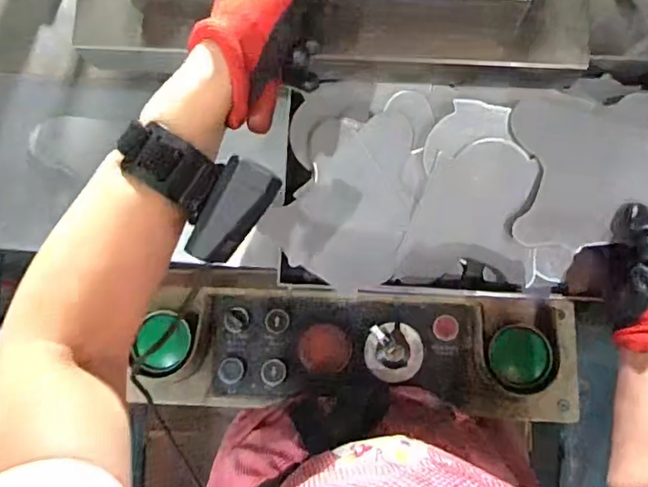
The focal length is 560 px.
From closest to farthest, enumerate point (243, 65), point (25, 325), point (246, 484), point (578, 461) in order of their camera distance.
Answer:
point (25, 325), point (243, 65), point (246, 484), point (578, 461)

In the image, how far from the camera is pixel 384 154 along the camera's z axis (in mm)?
526

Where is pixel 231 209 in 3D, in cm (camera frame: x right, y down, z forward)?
(-5.8, -2.1, 35.6)

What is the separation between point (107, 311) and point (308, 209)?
238 mm

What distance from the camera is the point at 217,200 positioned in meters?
0.357

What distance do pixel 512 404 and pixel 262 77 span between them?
0.475 metres

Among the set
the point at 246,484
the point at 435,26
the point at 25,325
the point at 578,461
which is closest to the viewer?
the point at 25,325

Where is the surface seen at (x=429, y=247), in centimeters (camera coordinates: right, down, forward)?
(9.9, 0.4, 52.4)

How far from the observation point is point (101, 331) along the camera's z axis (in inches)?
13.52

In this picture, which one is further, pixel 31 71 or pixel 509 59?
pixel 31 71

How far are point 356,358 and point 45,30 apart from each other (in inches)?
20.42

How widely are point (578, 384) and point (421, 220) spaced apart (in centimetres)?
30.5

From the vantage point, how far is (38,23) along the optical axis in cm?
66.4

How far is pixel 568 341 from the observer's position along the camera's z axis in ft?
2.143

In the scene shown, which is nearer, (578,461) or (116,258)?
(116,258)

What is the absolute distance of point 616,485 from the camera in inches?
17.24

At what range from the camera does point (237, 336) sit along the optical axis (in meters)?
0.678

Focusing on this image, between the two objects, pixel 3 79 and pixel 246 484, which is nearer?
pixel 246 484

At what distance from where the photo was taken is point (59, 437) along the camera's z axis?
300 mm

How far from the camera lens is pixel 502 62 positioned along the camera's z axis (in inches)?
18.83

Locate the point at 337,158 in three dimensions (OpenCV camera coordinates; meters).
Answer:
(0.013, -0.081, 0.533)

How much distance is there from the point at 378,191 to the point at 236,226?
8.15 inches

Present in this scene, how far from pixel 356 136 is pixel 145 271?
0.816 feet
